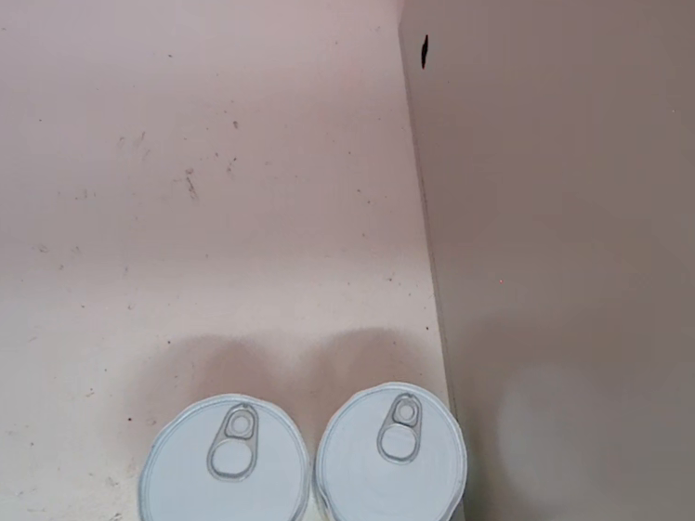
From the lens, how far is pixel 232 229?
16.60 inches

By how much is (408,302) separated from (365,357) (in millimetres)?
44

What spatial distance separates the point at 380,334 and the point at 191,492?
143mm

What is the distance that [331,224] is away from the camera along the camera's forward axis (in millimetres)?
427

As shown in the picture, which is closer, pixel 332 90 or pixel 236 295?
pixel 236 295

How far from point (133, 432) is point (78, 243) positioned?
0.11 m

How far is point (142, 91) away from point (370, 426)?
271 millimetres

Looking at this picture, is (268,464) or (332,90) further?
(332,90)

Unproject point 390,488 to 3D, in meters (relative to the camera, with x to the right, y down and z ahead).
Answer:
(0.024, 0.105, 0.309)

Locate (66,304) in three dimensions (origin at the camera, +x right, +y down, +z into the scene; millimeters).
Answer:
(-154, 23, 398)

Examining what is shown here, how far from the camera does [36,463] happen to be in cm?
36.6

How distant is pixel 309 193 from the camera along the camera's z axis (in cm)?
43.5

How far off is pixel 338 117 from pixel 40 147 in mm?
184

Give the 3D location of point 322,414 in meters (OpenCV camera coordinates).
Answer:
(-0.011, 0.085, 0.381)

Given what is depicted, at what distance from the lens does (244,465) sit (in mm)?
311

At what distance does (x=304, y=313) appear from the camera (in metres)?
0.40

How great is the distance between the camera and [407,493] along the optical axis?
309mm

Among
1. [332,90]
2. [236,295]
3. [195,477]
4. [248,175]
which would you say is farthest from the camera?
[332,90]

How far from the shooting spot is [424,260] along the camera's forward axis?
0.42 m

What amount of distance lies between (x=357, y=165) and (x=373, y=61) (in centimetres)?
8.8

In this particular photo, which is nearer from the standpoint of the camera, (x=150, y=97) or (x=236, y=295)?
(x=236, y=295)

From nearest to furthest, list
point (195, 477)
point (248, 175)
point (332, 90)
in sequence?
point (195, 477) → point (248, 175) → point (332, 90)

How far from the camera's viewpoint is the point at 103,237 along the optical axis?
1.359 ft
